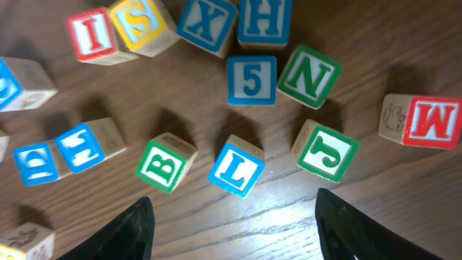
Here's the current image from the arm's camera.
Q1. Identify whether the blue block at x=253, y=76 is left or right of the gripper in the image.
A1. Right.

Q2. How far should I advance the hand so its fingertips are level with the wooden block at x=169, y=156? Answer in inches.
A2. 2.6 in.

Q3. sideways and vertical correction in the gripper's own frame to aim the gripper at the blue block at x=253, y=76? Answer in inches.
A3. Right 0.6 in and up 1.6 in.

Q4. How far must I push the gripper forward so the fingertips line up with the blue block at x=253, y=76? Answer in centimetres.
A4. 7.4 cm.

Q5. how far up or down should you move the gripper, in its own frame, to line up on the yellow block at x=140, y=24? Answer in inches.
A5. Up 2.8 in.

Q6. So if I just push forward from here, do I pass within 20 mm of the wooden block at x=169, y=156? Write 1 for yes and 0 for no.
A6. 0

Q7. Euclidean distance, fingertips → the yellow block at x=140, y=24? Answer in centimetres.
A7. 12.8 cm.

